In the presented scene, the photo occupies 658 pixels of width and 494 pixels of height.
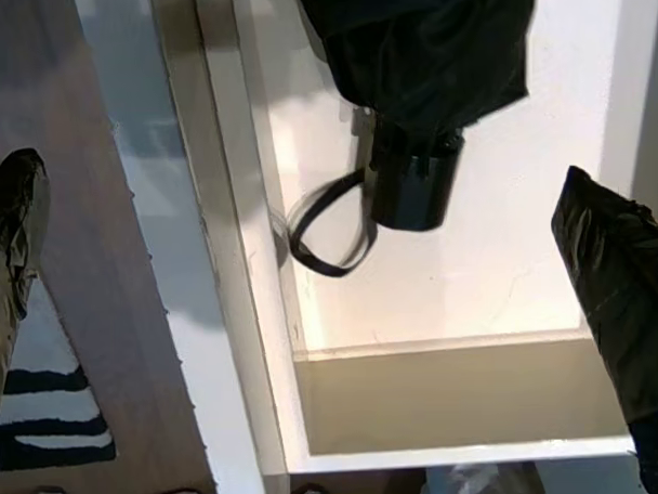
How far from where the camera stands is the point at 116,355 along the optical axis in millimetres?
767

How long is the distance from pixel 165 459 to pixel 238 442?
678mm

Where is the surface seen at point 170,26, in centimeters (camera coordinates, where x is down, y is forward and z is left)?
(-5.6, 17.1, 4.0)

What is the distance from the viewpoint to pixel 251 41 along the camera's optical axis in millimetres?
277

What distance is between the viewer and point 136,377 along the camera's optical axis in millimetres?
790

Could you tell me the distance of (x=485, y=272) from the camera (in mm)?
361

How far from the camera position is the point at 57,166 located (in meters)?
0.629

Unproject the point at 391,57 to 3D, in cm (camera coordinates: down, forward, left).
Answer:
(-6.2, 23.0, -1.9)

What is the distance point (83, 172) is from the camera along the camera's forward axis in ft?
2.088

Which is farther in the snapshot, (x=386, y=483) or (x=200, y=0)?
(x=386, y=483)

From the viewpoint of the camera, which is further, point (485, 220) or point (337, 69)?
point (485, 220)

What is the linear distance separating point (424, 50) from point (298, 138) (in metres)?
0.096

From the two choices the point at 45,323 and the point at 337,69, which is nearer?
the point at 337,69

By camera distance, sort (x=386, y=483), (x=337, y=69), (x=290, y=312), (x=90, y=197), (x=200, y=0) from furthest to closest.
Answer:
(x=386, y=483) → (x=90, y=197) → (x=290, y=312) → (x=337, y=69) → (x=200, y=0)

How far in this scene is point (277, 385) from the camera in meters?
0.297

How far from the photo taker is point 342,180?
32.5cm

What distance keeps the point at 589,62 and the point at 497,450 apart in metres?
0.180

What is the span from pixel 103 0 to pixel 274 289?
0.479 ft

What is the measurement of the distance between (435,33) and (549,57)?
0.093m

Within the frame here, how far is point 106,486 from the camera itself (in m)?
0.883

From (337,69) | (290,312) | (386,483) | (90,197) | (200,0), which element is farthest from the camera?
(386,483)

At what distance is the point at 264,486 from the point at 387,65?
6.31 inches

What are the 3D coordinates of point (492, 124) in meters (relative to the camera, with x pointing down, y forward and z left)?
(-0.054, 0.314, -0.070)
